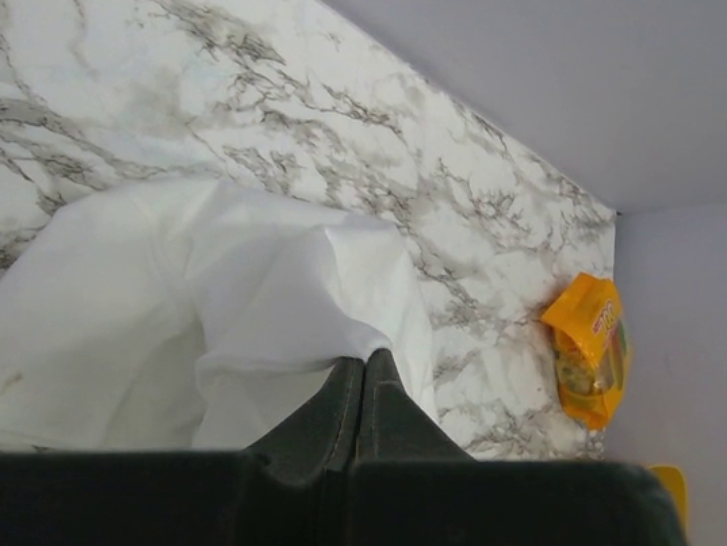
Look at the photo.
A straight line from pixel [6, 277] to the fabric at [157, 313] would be 3.4 inches long.
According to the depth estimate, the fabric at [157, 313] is 14.0 inches from the camera.
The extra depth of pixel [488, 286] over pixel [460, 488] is 23.6 inches.
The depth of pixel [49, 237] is 12.7 inches.
